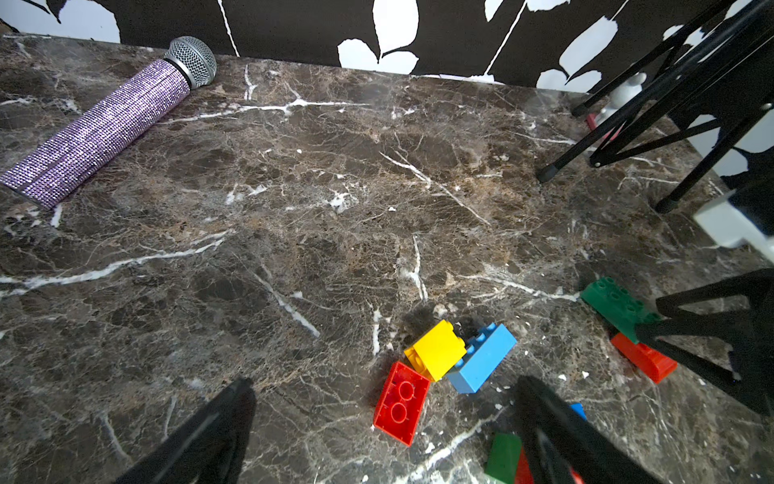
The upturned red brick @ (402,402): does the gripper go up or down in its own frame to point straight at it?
Go down.

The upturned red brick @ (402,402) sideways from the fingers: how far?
It's 1.8 cm right.

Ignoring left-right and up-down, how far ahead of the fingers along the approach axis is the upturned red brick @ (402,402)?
7.8 cm.

